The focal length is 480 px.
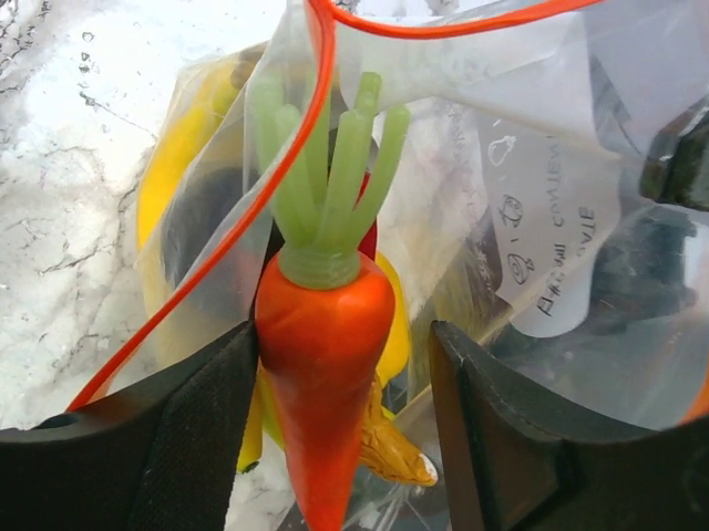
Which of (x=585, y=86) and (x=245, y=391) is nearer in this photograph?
(x=585, y=86)

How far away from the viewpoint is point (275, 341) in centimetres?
13.1

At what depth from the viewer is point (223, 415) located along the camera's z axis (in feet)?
0.352

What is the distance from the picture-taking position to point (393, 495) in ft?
1.108

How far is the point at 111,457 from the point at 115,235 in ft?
0.745

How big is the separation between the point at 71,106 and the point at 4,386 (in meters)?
0.146

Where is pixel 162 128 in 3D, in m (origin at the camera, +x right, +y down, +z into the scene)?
(-0.111, -0.079, 0.281)

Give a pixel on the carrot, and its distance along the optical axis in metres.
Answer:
[320,321], 0.124 metres

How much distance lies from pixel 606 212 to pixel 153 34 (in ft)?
0.924

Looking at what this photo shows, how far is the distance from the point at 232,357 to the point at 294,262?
0.029m

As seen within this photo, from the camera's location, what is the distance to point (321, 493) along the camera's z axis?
0.157 metres

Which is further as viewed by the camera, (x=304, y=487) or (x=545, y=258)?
(x=304, y=487)

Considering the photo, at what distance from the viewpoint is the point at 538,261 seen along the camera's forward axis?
118 mm

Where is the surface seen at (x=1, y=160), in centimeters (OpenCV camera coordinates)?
(-17.3, -5.1, 23.8)

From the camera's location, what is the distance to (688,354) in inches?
4.16

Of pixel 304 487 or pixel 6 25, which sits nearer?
pixel 304 487

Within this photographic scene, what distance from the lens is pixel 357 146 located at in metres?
0.111

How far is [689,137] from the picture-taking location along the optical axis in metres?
0.079
